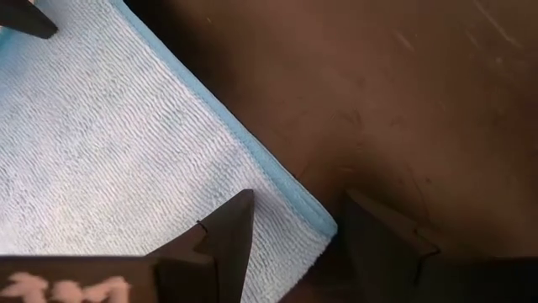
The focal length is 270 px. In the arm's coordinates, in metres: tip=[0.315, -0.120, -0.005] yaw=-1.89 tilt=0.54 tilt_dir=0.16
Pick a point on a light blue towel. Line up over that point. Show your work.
Light blue towel: at (128, 151)
Where the gripper would land: (296, 199)
Error right in the image ≈ -0.079 m
Error up in the image ≈ 0.020 m
Image right, in the arm's axes = (cos(yaw), sin(yaw)) = (cos(-1.89), sin(-1.89)) = (-0.314, -0.949)
Image up, in the arm's axes = (-sin(yaw), cos(yaw)) = (0.949, -0.314)
Move = error right × image right + error up × image up = -0.079 × (-0.314, -0.949) + 0.020 × (0.949, -0.314) = (0.044, 0.069) m
Target = tip + move = (0.315, -0.120) + (0.044, 0.069) = (0.359, -0.051) m
Length of the move = √(0.044² + 0.069²) = 0.082 m
Lined up before the move (within 0.02 m)? 0.082 ≥ 0.02, so no
